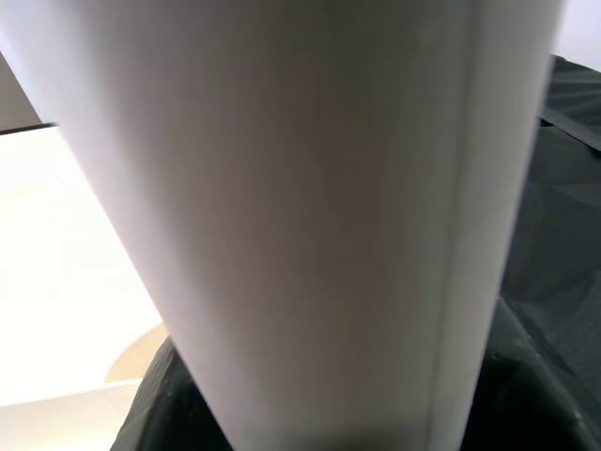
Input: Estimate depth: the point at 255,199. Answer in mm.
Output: about 48 mm
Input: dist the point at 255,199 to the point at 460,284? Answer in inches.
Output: about 1.3 in
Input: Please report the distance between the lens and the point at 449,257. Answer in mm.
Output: about 53 mm
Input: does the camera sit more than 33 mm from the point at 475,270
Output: yes
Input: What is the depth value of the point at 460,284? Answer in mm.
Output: about 56 mm
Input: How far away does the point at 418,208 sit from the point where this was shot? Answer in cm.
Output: about 4.9 cm
